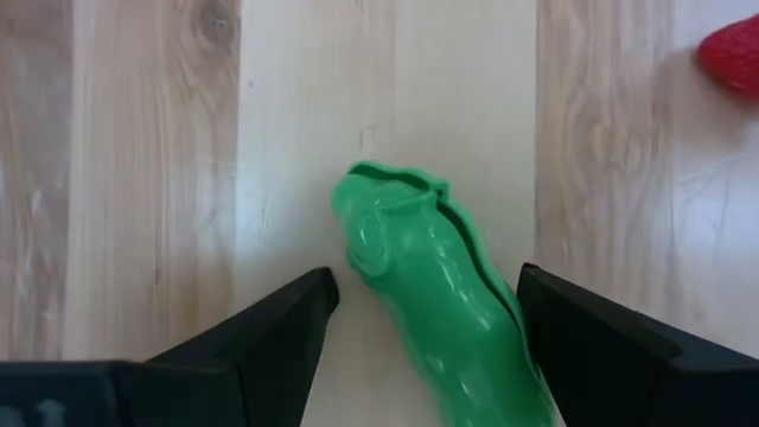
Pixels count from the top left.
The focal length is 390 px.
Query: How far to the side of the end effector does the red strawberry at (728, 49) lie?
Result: 0.084 meters to the right
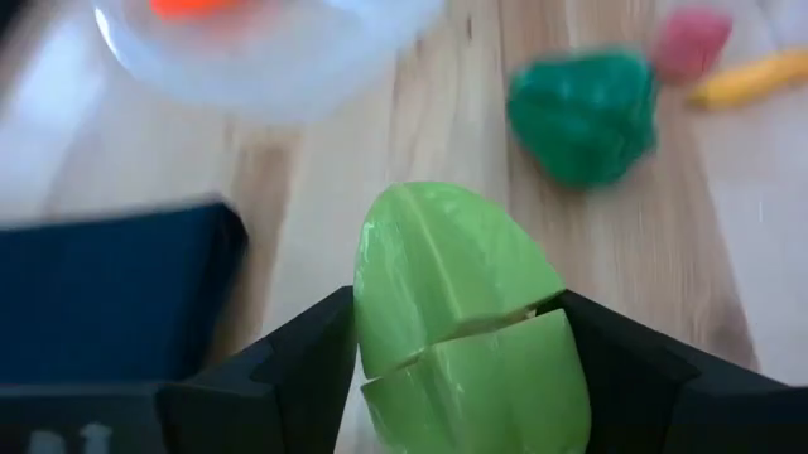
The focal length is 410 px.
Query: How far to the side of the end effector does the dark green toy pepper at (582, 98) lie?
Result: 0.050 meters to the right
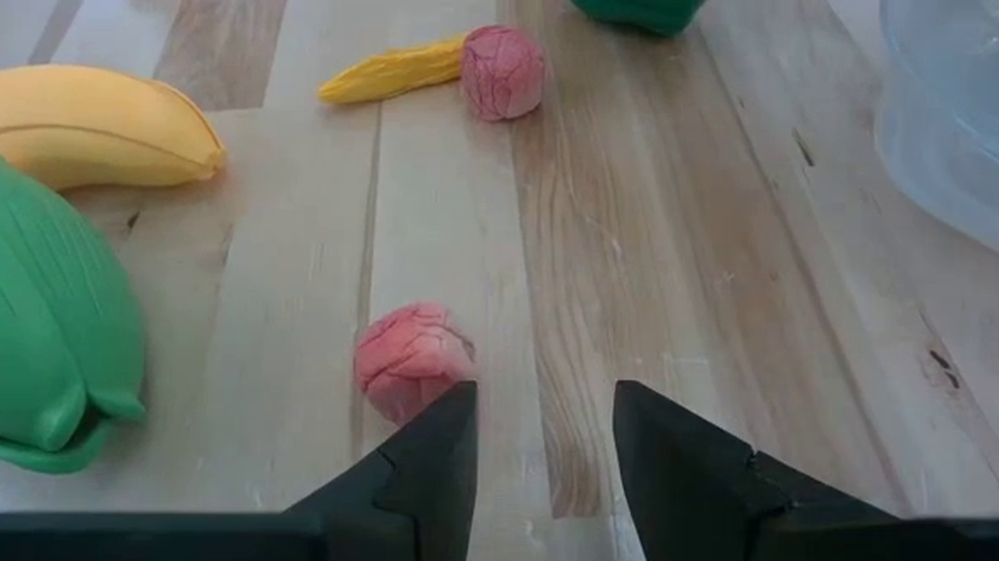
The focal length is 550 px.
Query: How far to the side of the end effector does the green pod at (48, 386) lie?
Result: 0.102 meters to the left
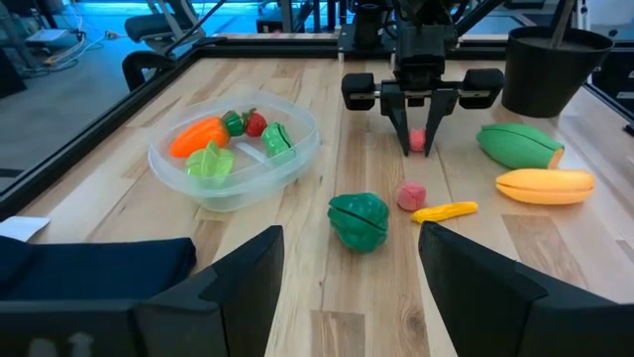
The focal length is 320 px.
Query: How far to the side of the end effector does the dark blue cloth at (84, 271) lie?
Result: 0.198 meters to the left
